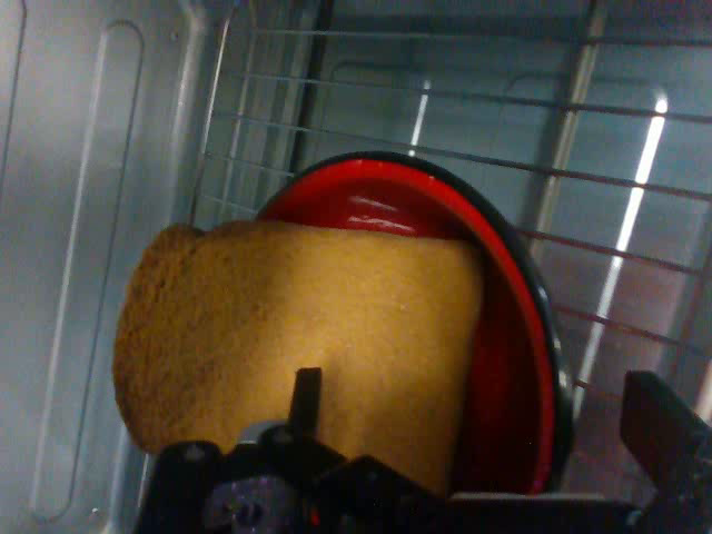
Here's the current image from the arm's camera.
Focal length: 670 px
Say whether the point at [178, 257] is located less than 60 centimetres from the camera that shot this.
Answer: yes
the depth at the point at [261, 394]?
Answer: approximately 24.2 centimetres
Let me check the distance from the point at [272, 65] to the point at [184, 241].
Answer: approximately 15.4 centimetres
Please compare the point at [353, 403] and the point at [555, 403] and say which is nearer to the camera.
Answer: the point at [555, 403]
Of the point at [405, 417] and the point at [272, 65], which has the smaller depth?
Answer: the point at [405, 417]
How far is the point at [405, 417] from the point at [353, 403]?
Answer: approximately 1.9 centimetres
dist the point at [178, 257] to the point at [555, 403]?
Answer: approximately 14.3 centimetres
